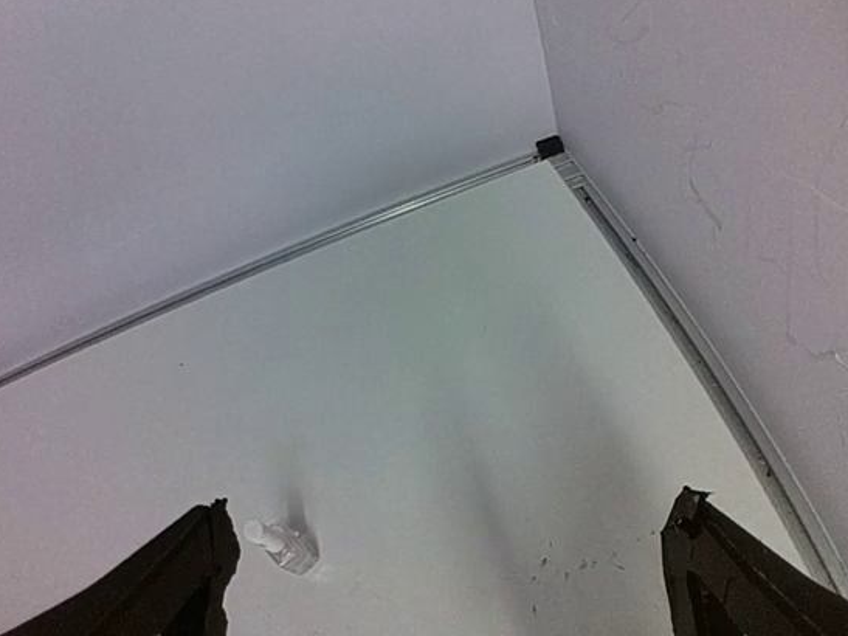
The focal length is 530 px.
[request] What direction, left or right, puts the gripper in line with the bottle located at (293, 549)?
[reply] left
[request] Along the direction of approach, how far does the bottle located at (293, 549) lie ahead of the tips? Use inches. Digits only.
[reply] 6.0
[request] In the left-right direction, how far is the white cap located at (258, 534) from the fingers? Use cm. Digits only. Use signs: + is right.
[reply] -13.7
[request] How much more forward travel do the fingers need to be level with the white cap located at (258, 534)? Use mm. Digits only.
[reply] 144
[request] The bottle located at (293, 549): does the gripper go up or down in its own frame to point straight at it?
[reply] down
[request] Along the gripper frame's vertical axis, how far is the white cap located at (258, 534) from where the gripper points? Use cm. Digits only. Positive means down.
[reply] 22.3
